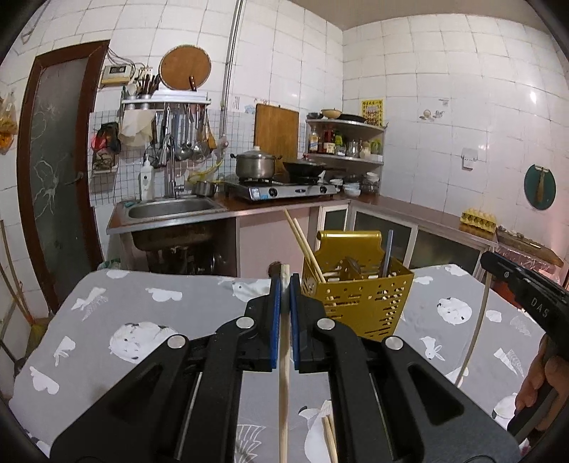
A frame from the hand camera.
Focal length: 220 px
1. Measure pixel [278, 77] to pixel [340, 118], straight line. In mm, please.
In the real scene, pixel [278, 77] and pixel [340, 118] are separated by 657mm, point to point.
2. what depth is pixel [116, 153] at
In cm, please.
Pixel [116, 153] is at a depth of 95.3cm.
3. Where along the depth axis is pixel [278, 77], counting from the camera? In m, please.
Pixel [278, 77] has a depth from the camera of 1.553m.
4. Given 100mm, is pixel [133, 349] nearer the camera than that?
Nope
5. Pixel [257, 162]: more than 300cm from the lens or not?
Nope
